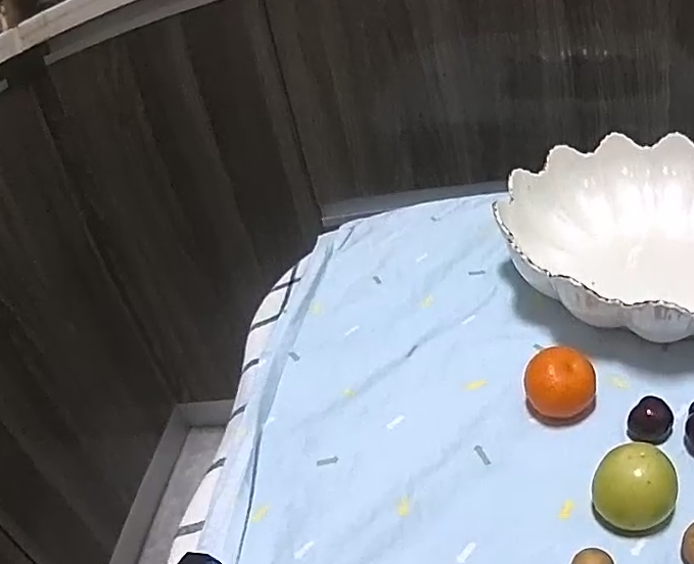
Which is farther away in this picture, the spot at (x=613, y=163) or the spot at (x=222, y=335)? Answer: The spot at (x=222, y=335)
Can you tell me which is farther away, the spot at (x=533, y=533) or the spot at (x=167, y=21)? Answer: The spot at (x=167, y=21)
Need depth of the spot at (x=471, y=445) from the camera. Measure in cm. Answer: 38.1 centimeters
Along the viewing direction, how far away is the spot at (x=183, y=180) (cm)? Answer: 87.0 centimeters
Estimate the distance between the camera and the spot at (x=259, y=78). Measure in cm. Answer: 76.9 centimeters
